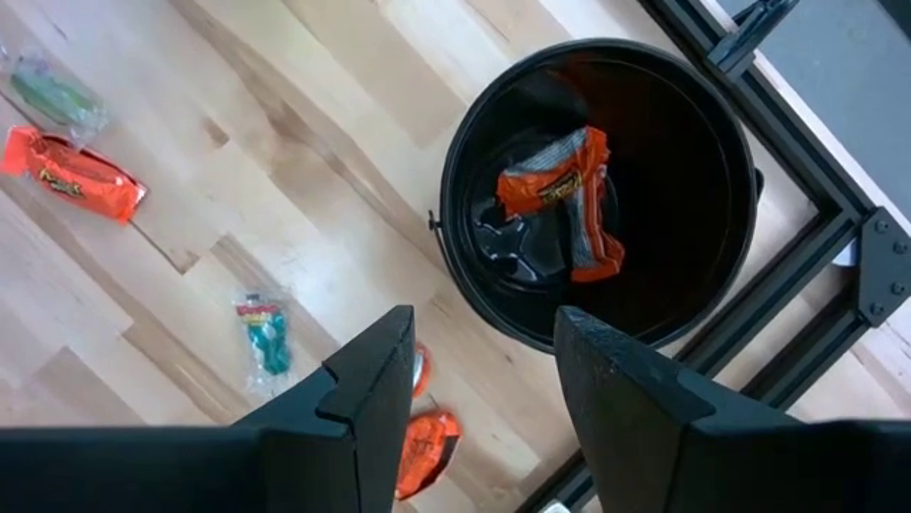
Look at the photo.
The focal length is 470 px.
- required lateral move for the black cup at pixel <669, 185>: right
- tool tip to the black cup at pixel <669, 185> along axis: 16.8cm
